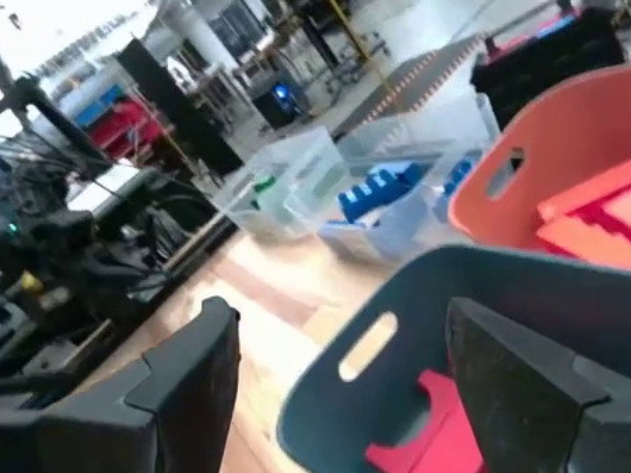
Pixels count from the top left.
farther from camera: the point at x=480, y=86 or the point at x=101, y=108? Tell me briefly.
Answer: The point at x=101, y=108 is the farther one.
What's the z-distance of the point at x=388, y=182 from the camera? (Unit: centimeters) Tell me briefly.
Answer: Maybe 46 cm.
the camera and the point at x=375, y=84 less than 600 cm apart? Return a boolean.
Answer: True
